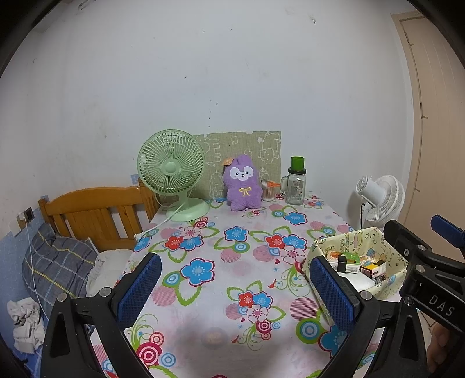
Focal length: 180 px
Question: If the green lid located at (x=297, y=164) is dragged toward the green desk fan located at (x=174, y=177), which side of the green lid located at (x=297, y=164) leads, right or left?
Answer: left

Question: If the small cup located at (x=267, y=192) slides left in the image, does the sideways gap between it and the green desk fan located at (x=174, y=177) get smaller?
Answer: yes

